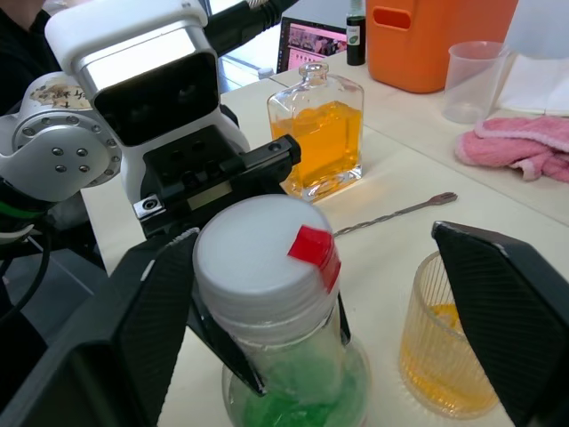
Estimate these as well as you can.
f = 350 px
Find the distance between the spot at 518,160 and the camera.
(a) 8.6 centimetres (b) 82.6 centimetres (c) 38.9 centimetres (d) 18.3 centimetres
c
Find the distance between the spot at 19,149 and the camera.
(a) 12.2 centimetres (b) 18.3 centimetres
b
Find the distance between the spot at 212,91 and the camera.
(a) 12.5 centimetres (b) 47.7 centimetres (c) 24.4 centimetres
a
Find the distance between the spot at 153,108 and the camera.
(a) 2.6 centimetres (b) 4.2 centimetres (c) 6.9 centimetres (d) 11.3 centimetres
d
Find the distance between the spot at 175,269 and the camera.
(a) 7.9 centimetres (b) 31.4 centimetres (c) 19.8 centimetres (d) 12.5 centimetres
a
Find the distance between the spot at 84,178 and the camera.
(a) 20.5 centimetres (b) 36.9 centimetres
a
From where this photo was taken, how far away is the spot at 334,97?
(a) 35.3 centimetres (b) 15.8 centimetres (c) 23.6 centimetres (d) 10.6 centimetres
a
